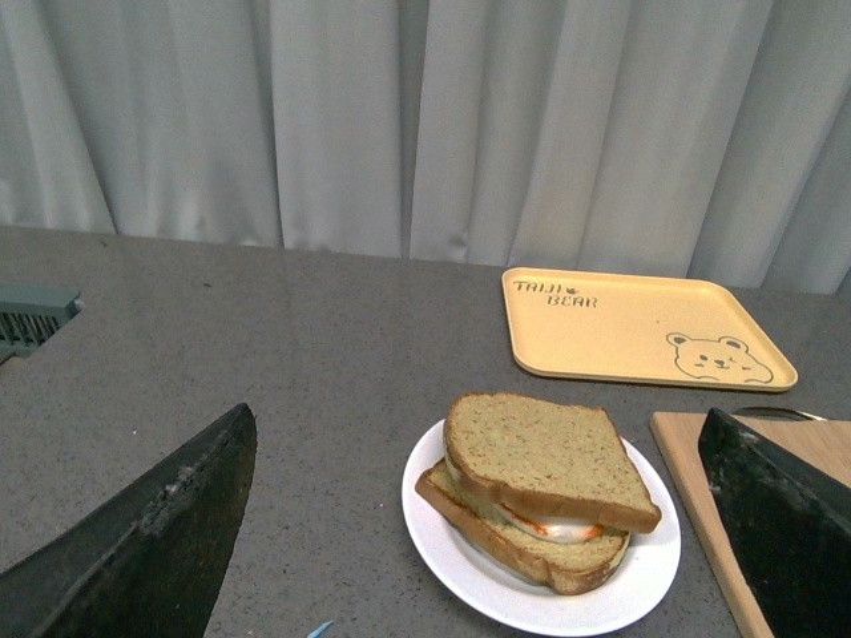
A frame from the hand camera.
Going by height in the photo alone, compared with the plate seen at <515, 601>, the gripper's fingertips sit higher.
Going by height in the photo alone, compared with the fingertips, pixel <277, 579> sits lower.
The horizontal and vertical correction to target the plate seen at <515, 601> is 45mm right and 240mm down.
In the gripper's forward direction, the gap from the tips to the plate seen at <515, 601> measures 117mm.
